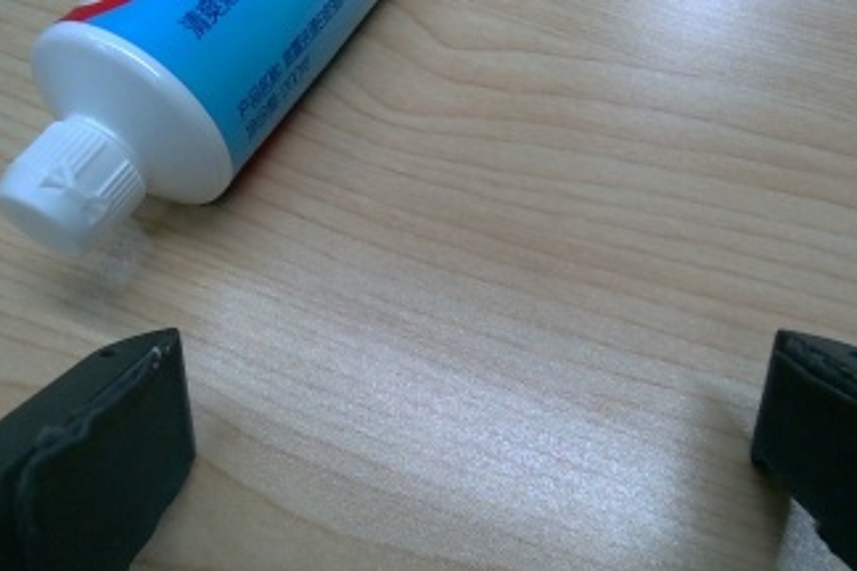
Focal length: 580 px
Prompt: How broad is the white cap, in m? Use a full sentence.
Response: To fit around the white cap, the fingers should spread 0.021 m.

Prompt: Report the depth value at the white cap. Use m. Use a full sentence.
Response: From where the picture was taken, the white cap is about 0.091 m away.

